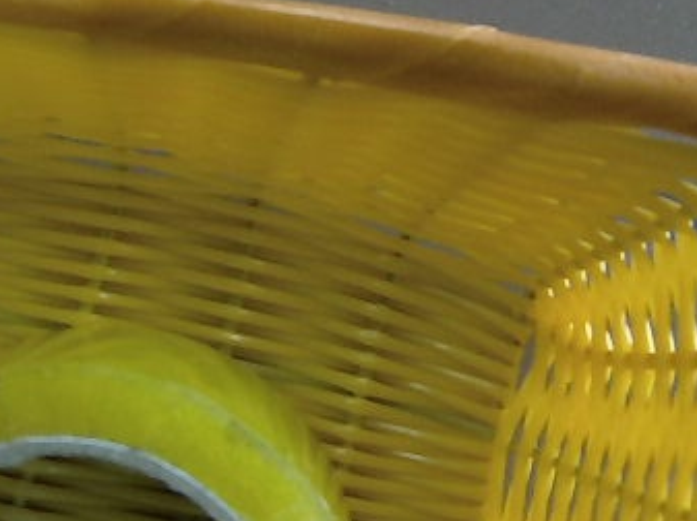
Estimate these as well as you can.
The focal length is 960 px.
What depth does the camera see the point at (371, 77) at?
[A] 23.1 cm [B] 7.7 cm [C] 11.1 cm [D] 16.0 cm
D
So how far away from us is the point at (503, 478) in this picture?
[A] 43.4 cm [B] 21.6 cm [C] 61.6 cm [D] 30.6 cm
B
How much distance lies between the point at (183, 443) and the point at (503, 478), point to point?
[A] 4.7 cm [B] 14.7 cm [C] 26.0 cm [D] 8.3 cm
D
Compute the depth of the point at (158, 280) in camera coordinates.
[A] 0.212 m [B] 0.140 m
A
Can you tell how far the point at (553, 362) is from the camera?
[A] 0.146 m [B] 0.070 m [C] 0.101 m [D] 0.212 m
D
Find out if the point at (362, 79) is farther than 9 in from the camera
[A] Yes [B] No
B
